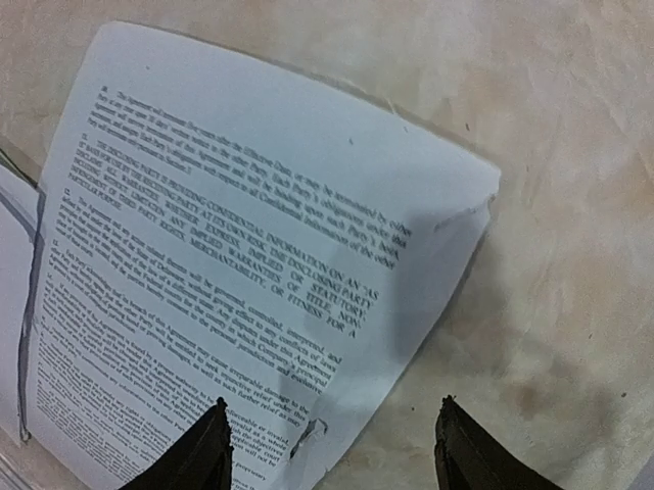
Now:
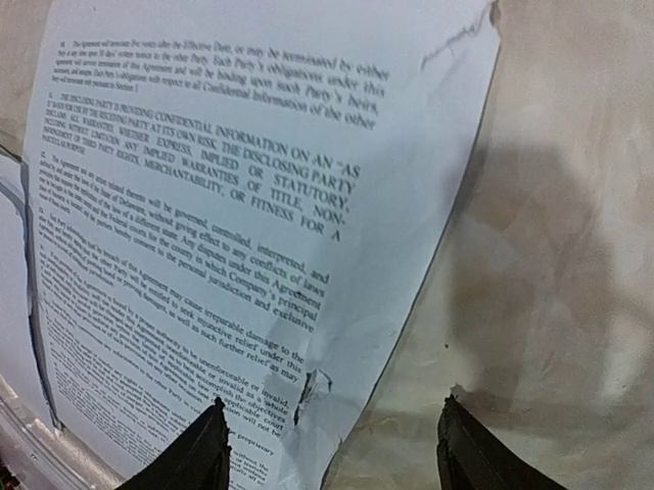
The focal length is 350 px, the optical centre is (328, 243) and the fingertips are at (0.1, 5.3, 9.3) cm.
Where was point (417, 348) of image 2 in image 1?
[392, 409]
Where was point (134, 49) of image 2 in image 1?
[190, 132]
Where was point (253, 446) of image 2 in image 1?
[249, 473]
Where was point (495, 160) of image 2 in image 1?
[465, 296]
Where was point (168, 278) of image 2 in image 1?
[197, 338]
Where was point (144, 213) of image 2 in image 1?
[183, 282]
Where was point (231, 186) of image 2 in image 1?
[273, 282]
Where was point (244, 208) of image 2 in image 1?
[281, 301]
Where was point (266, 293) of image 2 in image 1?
[287, 363]
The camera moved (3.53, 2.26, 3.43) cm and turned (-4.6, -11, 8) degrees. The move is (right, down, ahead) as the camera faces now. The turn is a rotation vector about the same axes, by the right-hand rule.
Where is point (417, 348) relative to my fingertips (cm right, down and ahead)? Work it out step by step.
Match in image 1: (392, 409)
Lens distortion: too large to triangulate
Depth ~ 9.4 cm
Right of the camera ~ 2.5 cm
Down from the camera ~ 3.0 cm
Offset = (right, down, depth) - fingertips = (2.5, 3.0, 9.4) - (0.1, 5.3, 9.3) = (2.4, -2.3, 0.1) cm
Between the fingers? no
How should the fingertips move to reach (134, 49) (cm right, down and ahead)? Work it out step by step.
Match in image 1: (190, 132)
Lens distortion: too large to triangulate
Depth ~ 10.3 cm
Right of the camera ~ -7.3 cm
Down from the camera ~ -7.3 cm
Offset = (right, down, depth) - fingertips = (-7.3, -7.3, 10.3) - (0.1, 5.3, 9.3) = (-7.4, -12.6, 1.0) cm
Between the fingers? no
